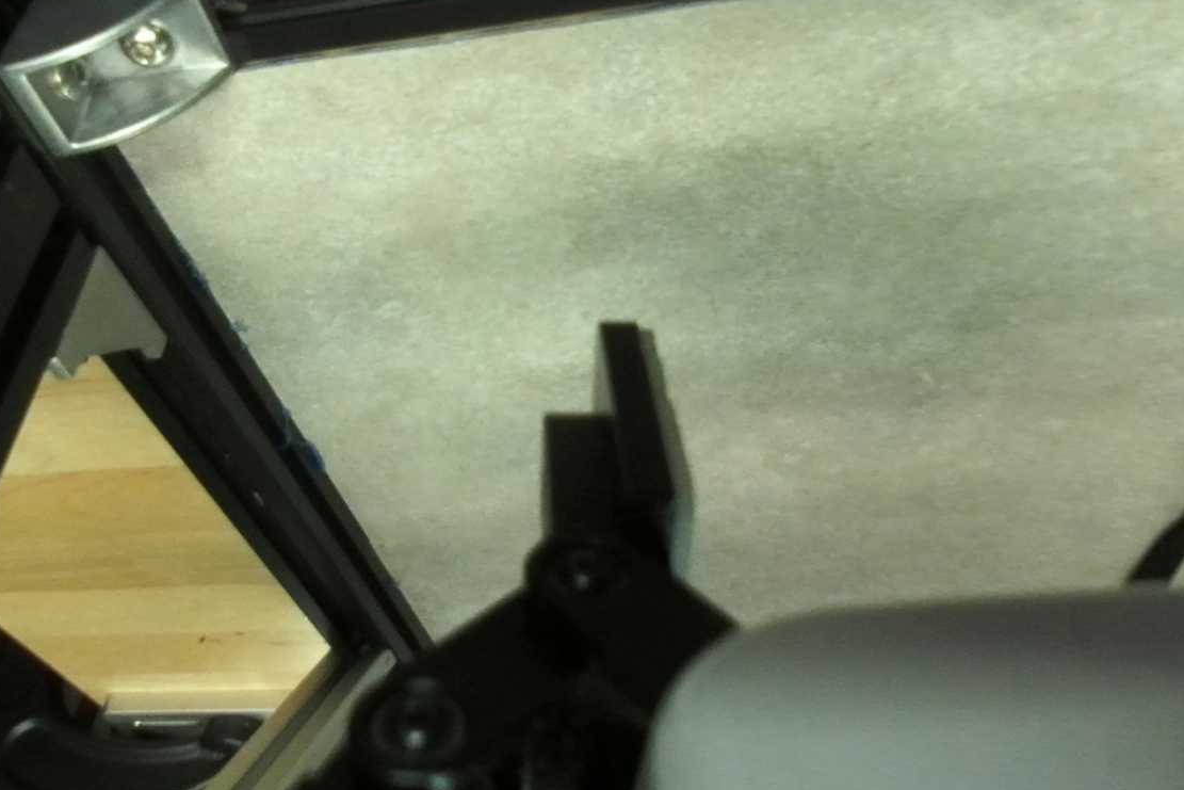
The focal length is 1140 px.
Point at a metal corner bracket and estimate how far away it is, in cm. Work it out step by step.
Position in the image: (107, 82)
Endpoints: (15, 98), (209, 10)
Span in pixels = sqrt((209 - 15)**2 + (98 - 10)**2) = 213 px
Physical span ~ 3.5 cm
Depth = focal length * physical span / span in pixels = 1140 * 3.5 / 213 = 18.7 cm
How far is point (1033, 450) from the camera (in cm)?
27.5
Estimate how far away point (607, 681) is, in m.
0.098
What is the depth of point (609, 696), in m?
0.100
